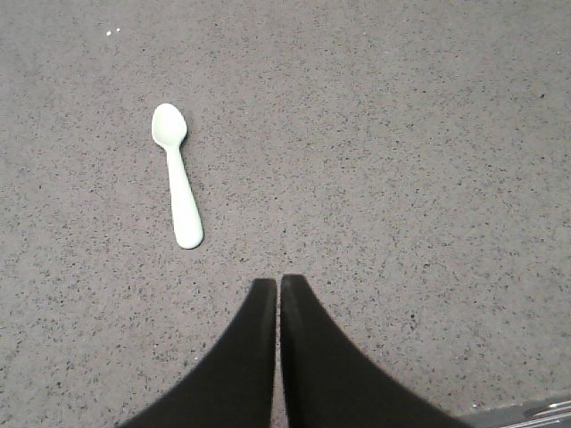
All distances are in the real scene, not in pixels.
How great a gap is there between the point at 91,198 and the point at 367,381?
1.171ft

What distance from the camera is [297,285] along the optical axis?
0.369 feet

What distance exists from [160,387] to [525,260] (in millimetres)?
268

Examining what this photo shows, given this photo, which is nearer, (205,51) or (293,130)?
(293,130)

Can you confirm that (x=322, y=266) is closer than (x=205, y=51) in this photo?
Yes

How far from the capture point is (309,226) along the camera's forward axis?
0.351 meters

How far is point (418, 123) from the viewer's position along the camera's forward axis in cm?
40.8

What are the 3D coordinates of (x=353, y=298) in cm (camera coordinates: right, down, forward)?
(5.5, 7.3, 31.5)

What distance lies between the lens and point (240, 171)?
389mm

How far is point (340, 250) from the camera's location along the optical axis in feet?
1.106

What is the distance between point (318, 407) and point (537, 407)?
0.904ft

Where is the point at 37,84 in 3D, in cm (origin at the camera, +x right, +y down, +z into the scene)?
(-25.5, -11.9, 47.7)

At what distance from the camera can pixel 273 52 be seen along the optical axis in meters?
0.484

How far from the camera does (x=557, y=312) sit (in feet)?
0.983

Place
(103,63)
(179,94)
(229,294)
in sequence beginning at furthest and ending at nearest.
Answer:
(103,63) > (179,94) > (229,294)

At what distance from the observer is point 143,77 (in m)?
0.474

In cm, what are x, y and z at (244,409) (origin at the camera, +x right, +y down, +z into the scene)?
(-0.4, 3.0, 6.3)

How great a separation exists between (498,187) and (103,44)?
1.442 feet

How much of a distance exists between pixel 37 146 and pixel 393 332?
35.6 centimetres

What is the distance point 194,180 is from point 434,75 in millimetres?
259

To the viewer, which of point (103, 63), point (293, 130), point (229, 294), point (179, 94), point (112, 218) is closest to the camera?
point (229, 294)

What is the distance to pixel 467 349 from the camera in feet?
0.951

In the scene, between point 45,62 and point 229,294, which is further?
point 45,62
